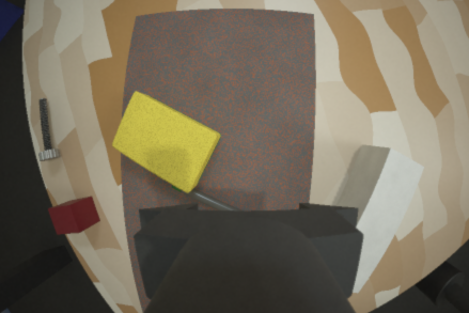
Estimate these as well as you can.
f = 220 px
Fingers closer to the block seen at x=74, y=216 or the block seen at x=378, y=201?
=> the block seen at x=378, y=201
Is the sponge seen at x=166, y=141 sitting left or right of the fingertips?
=> left
how far in front of the tool tip is the bolt seen at x=46, y=134, along the approach
Roughly is fine.
=> ~9 centimetres
how to center the jaws on the bolt seen at x=46, y=134? left or right, up or down, how much
Roughly is fine.
=> 32 centimetres to the left / 6 centimetres up
To point the jaws dead-on at the spot at x=126, y=52, how much should they move horizontally and vertically in the end effector's frame? Roughly is fine.
=> 17 centimetres to the left / 17 centimetres up
How far ahead of the fingertips is the marker, measured along the gripper's pointing direction? Roughly is fine.
=> ~10 centimetres
Shift needed to aim at the spot at x=269, y=18, excluding any forward motion? Roughly is fine.
=> 3 centimetres to the right / 20 centimetres up
How far forward along the approach axis does the sponge seen at x=166, y=141 sit relative to the gripper's fingertips? Roughly is fine.
=> ~7 centimetres
